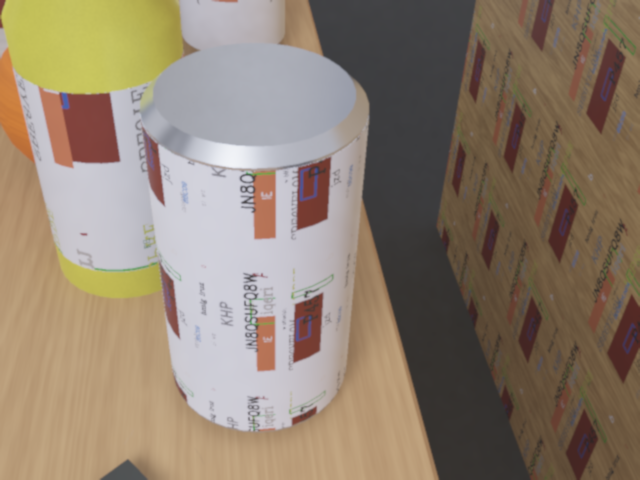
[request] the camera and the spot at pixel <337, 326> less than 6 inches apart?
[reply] no
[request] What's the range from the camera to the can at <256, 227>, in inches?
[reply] 8.5
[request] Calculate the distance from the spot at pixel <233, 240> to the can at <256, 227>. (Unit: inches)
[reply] 0.3
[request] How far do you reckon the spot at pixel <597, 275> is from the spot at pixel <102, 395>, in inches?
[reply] 27.2
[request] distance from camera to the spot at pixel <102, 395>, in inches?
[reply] 11.5
